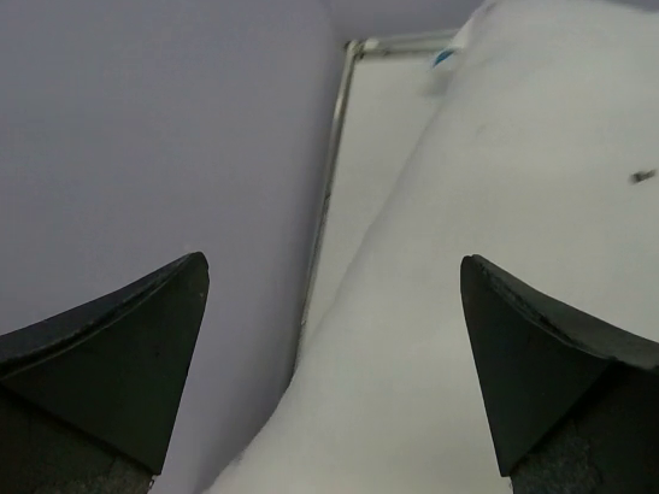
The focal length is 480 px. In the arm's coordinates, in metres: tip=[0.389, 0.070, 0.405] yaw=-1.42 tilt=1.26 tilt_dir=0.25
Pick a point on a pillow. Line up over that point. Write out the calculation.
Pillow: at (547, 218)
Spot straight below the gripper: (448, 337)
Offset right in the image: about 0.087 m
Offset up in the image: about 0.093 m
Image right, in the arm's axes = (cos(yaw), sin(yaw)) = (cos(-1.42), sin(-1.42)) = (0.150, -0.989)
Image up, in the arm's axes = (-sin(yaw), cos(yaw)) = (0.989, 0.150)
Move = offset right * image right + offset up * image up = 0.087 * (0.150, -0.989) + 0.093 * (0.989, 0.150) = (0.105, -0.072) m
New position = tip + move = (0.389, 0.070) + (0.105, -0.072) = (0.494, -0.002) m
Distance to move = sqrt(0.105^2 + (-0.072)^2) = 0.127 m
Lined up before the move (within 0.02 m)? 0.127 >= 0.02, so no
